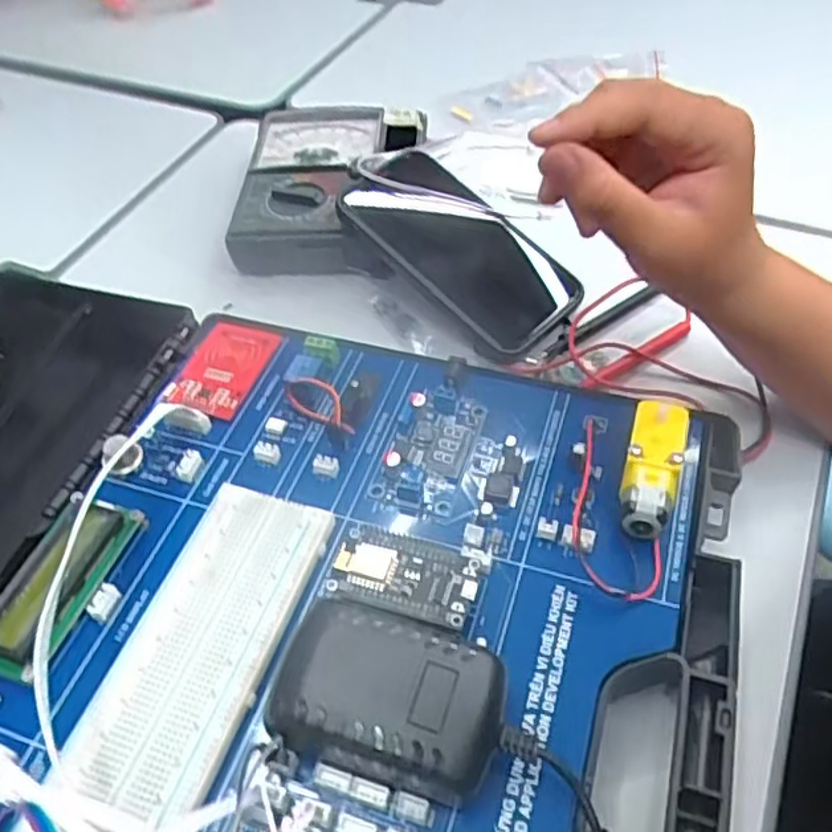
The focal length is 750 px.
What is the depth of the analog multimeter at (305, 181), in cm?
52.4
